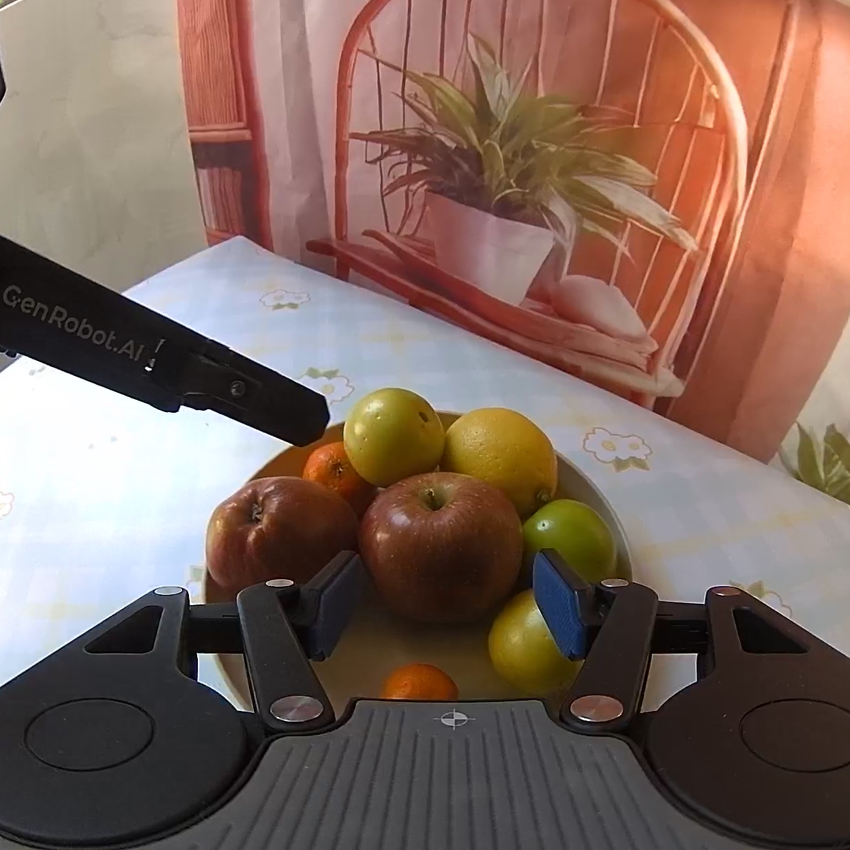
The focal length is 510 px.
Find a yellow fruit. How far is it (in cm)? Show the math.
Pixel: (496, 445)
Edges: (452, 425), (555, 486)
Size in the image = √((555 - 452)² + (486 - 425)²) = 120 px
True size ≈ 5.6 cm
Depth = focal length · true size / size in the image = 510 · 5.6 / 120 = 23.8 cm
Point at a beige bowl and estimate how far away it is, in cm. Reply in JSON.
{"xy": [378, 642], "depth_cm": 21.2}
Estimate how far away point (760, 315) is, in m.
0.345
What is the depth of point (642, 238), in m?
0.362
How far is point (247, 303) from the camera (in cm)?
42.3
